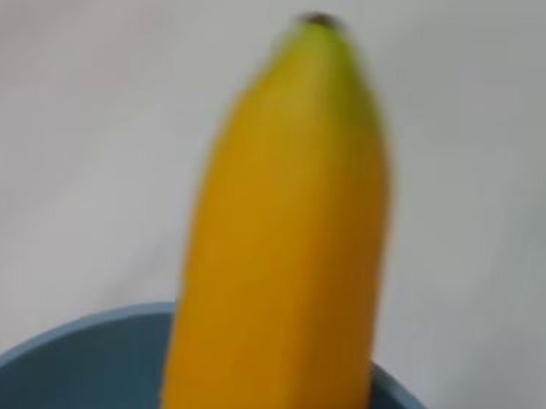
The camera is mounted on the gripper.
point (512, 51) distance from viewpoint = 0.321 m
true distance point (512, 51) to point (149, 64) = 0.154 m
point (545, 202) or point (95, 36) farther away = Point (95, 36)
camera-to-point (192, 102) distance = 0.363 m
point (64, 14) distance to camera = 0.426 m
